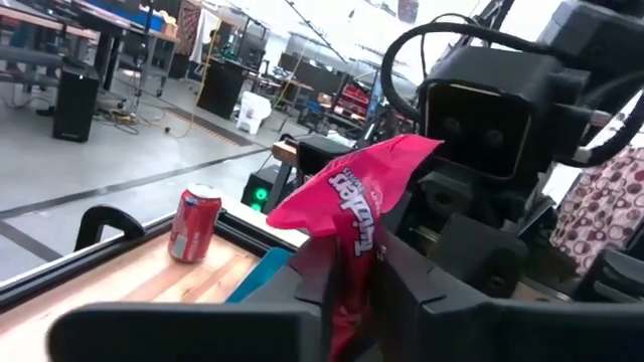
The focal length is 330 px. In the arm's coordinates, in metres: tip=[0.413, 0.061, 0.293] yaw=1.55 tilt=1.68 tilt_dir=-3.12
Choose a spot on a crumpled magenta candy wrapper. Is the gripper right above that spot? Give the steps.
Crumpled magenta candy wrapper: pixel (351, 217)
Going straight down, the gripper lands at: (354, 240)
Gap right in the image ≈ -0.009 m
Gap up in the image ≈ -0.020 m, ignoring height (the point only appears above the landing spot because of the viewpoint)
Image right, in the arm's axes = (cos(yaw), sin(yaw)) = (cos(1.55), sin(1.55)) = (0.021, 1.000)
Image up, in the arm's axes = (-sin(yaw), cos(yaw)) = (-1.000, 0.021)
Move = gap right × image right + gap up × image up = -0.009 × (0.021, 1.000) + (-0.020) × (-1.000, 0.021) = (0.020, -0.009) m
Goal = tip + move = (0.413, 0.061) + (0.020, -0.009) = (0.433, 0.052) m
Length of the move = √(0.020² + (-0.009)²) = 0.022 m
Lined up (within 0.02 m)? 0.022 ≥ 0.02, so no
